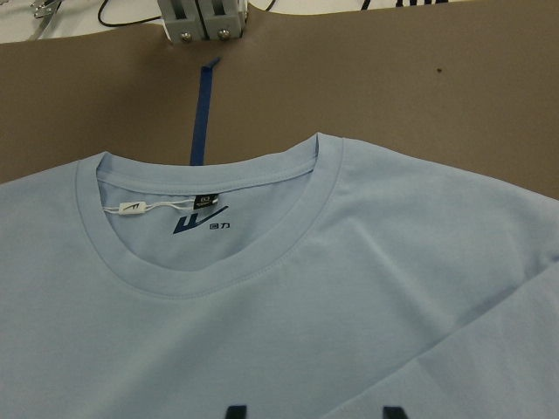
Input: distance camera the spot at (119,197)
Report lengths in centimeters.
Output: Roughly 28.7 centimeters.
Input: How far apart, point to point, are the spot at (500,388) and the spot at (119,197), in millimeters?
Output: Roughly 262 millimeters.
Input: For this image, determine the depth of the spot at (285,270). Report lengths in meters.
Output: Roughly 0.250 meters.
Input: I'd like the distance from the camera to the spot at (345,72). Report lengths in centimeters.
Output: Roughly 32.5 centimeters.
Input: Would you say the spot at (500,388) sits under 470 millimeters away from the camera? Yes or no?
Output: Yes.
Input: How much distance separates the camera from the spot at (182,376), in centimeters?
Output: Roughly 22.6 centimeters.
